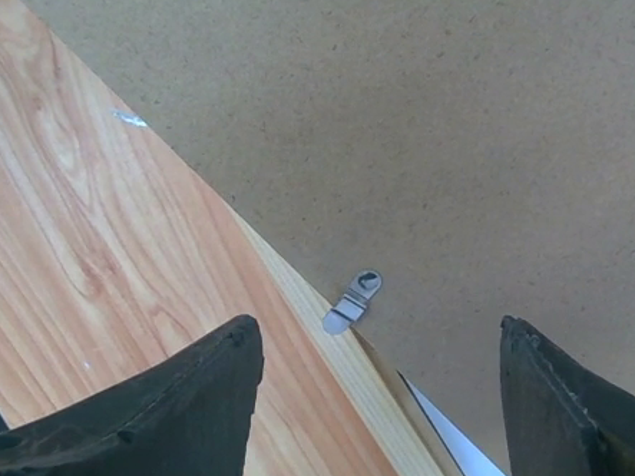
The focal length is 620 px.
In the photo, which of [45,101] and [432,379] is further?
[45,101]

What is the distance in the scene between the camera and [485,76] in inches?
6.18

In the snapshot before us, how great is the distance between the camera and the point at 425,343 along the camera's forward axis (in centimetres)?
18.7

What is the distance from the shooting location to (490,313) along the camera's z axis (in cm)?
18.3

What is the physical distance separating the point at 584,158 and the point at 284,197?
0.276ft

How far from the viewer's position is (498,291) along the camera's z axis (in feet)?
0.593

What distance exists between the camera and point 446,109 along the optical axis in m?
0.160

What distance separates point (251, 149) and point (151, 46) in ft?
0.109

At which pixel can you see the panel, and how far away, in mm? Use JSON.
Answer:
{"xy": [586, 91], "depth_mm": 159}

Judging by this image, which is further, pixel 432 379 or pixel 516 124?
pixel 432 379

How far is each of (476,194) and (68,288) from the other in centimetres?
17.1

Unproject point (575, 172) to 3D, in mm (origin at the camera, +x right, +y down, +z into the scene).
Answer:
(73, -19, 167)

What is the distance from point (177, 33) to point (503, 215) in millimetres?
98

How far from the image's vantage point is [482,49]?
155mm

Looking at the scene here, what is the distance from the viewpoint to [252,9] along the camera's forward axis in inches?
5.90

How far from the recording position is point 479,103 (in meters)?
0.160

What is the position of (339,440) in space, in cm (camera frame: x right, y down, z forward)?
(1.0, 8.5, 25.4)

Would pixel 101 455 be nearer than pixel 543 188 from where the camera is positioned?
Yes
